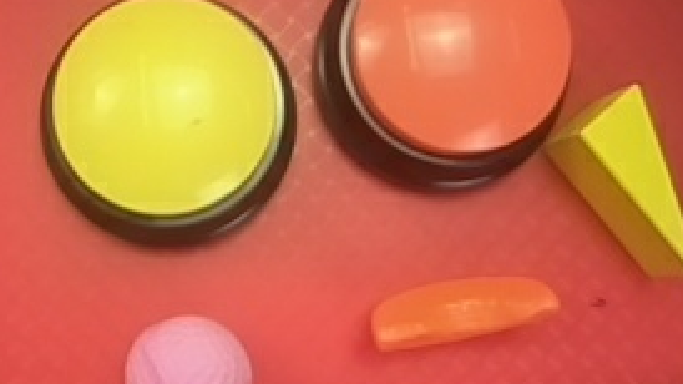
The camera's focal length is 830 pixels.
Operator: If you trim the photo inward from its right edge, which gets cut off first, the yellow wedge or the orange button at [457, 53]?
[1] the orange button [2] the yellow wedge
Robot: 2
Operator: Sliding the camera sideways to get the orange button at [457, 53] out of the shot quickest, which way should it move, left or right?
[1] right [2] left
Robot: 2
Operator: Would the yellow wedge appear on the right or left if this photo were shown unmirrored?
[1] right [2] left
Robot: 1
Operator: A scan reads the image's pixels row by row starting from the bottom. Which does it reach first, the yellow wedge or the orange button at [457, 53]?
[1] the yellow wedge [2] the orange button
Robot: 1
